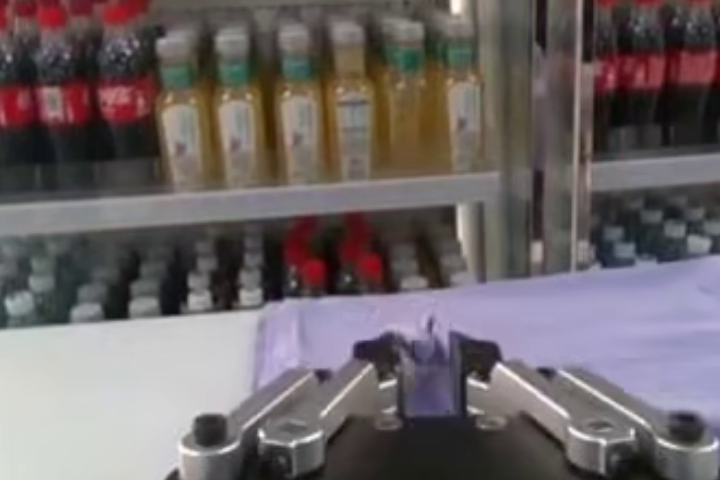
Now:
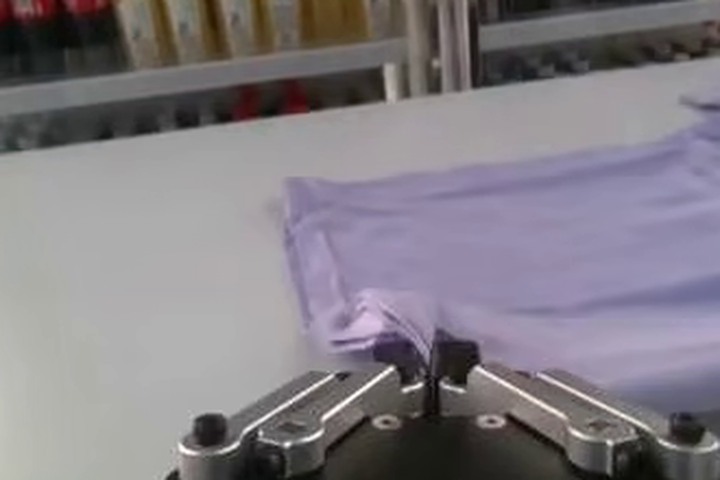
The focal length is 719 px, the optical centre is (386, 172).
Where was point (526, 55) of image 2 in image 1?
[627, 197]
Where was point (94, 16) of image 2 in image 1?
[133, 126]
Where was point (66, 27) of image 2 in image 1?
[100, 136]
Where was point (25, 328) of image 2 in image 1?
out of view
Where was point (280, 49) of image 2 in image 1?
[347, 176]
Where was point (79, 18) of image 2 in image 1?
[116, 127]
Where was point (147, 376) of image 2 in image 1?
out of view
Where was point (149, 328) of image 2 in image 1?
out of view
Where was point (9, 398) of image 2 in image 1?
out of view
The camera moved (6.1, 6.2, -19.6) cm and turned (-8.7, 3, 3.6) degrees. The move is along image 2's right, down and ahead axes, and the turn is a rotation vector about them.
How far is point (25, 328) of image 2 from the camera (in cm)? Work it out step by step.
Match in image 1: out of view, so can't triangulate
Estimated depth ≈ 37.7 cm
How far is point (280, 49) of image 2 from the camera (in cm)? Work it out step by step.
Match in image 1: (347, 176)
Lens distortion: small
Without the rotation = (347, 176) rotated by (8.7, -3, -3.6) degrees = (305, 70)
Disparity in x = 305 - 280 = 25 px
Pixels from centre = 305 - 386 = -81 px
Depth = (focal length * move right - pixels from centre * move ahead) / disparity = (719 * 6.1 - (-81) * (-19.6)) / 25 = (4385.9 - 1587.6) / 25 = 2798.3 / 25 = 111.9 cm
